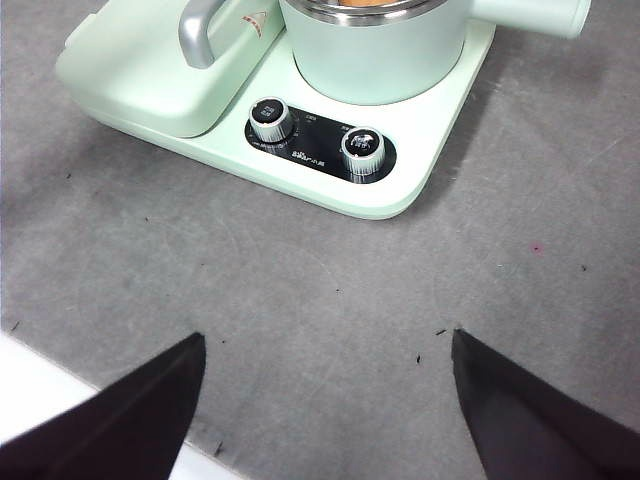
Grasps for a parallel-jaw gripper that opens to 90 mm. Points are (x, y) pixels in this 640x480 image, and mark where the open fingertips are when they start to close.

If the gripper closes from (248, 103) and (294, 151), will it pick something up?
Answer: Yes

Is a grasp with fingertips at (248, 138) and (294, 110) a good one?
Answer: Yes

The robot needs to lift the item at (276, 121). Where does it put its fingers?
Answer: [[272, 93], [275, 158]]

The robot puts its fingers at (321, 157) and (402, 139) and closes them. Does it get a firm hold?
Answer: Yes

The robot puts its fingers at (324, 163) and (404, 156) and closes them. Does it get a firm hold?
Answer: Yes

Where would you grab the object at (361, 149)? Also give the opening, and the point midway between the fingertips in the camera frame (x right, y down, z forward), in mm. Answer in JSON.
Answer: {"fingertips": [[329, 158], [398, 151]], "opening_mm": 55, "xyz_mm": [28, -66, 357]}

